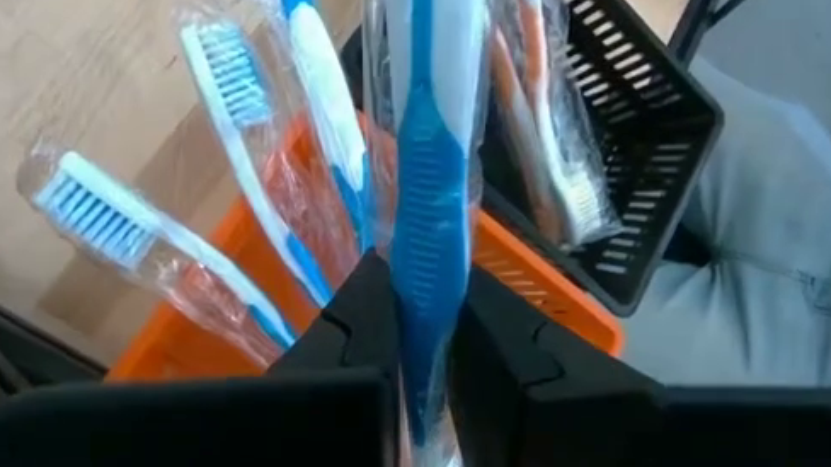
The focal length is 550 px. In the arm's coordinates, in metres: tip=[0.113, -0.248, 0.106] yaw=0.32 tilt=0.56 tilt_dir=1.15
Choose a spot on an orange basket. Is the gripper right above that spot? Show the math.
Orange basket: at (533, 283)
Going straight down, the gripper lands at: (321, 245)
Error right in the image: about 0.085 m
Error up in the image: about -0.018 m
Image right, in the arm's axes = (cos(yaw), sin(yaw)) = (cos(0.32), sin(0.32)) = (0.949, 0.315)
Image up, in the arm's axes = (-sin(yaw), cos(yaw)) = (-0.315, 0.949)
Move = error right * image right + error up * image up = 0.085 * (0.949, 0.315) + (-0.018) * (-0.315, 0.949) = (0.086, 0.010) m
New position = tip + move = (0.113, -0.248) + (0.086, 0.010) = (0.199, -0.238) m
Distance to move = sqrt(0.086^2 + 0.010^2) = 0.087 m
Lined up (within 0.02 m)? 0.087 >= 0.02, so no
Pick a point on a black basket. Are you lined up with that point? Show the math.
Black basket: at (636, 115)
Going straight down, the gripper lands at: (321, 245)
Error right in the image: about 0.172 m
Error up in the image: about 0.056 m
Image right, in the arm's axes = (cos(yaw), sin(yaw)) = (cos(0.32), sin(0.32)) = (0.949, 0.315)
Image up, in the arm's axes = (-sin(yaw), cos(yaw)) = (-0.315, 0.949)
Move = error right * image right + error up * image up = 0.172 * (0.949, 0.315) + 0.056 * (-0.315, 0.949) = (0.146, 0.107) m
New position = tip + move = (0.113, -0.248) + (0.146, 0.107) = (0.259, -0.141) m
Distance to move = sqrt(0.146^2 + 0.107^2) = 0.181 m
Lined up (within 0.02 m)? 0.181 >= 0.02, so no
